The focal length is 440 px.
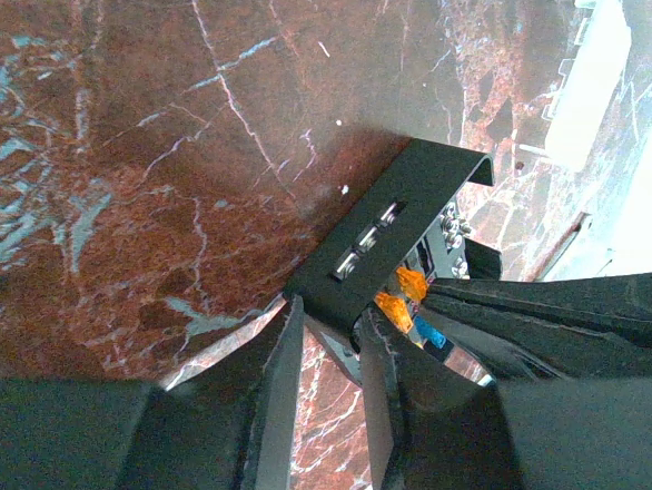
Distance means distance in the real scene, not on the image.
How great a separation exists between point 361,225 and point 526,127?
15.7cm

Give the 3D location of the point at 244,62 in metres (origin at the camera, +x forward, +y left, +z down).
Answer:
(0.112, 0.021, -0.047)

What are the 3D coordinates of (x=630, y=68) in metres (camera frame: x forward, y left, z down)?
(0.368, -0.261, -0.151)

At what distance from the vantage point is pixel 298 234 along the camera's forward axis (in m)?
0.148

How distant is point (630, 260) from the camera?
2.071 ft

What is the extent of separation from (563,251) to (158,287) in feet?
1.296

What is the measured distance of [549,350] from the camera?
112 mm

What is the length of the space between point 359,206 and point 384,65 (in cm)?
4.9

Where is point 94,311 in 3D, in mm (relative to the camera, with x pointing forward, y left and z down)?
(106, 57, 16)

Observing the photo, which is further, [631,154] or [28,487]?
[631,154]

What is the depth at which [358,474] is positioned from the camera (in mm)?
256

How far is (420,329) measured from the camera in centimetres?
18.5

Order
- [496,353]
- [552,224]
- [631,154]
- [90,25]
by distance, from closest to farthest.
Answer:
[90,25]
[496,353]
[552,224]
[631,154]

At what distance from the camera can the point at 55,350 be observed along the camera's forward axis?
0.103 meters

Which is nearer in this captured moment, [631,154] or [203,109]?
[203,109]

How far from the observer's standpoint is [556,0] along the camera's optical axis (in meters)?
0.226

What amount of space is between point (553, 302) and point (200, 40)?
0.371ft

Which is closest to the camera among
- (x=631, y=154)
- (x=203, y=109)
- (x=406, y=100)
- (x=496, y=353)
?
(x=203, y=109)

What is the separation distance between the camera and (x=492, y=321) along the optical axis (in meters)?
0.128

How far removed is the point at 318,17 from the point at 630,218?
0.639m

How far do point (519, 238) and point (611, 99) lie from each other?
0.162m

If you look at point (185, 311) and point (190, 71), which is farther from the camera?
point (185, 311)

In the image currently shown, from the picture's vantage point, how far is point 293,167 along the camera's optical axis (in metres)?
0.136
